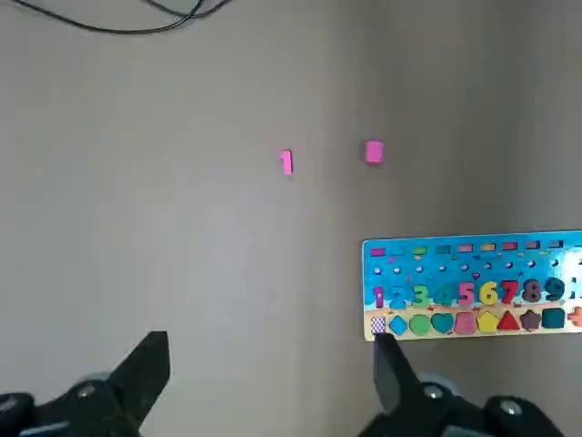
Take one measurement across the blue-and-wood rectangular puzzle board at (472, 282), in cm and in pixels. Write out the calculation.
Physical size: about 17.8 cm
Edges: (470, 236), (475, 336)
Size in the image = sqrt((475 - 470)^2 + (336 - 236)^2) = 100 px
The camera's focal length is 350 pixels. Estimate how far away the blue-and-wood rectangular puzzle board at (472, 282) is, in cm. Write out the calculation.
Depth = focal length * physical size / size in the image = 350 * 17.8 / 100 = 62.3 cm
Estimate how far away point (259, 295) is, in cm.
61.4
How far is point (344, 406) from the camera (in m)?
0.637
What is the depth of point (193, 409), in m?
0.643
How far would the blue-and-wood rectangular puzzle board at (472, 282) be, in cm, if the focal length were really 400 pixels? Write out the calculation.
Depth = focal length * physical size / size in the image = 400 * 17.8 / 100 = 71.2 cm
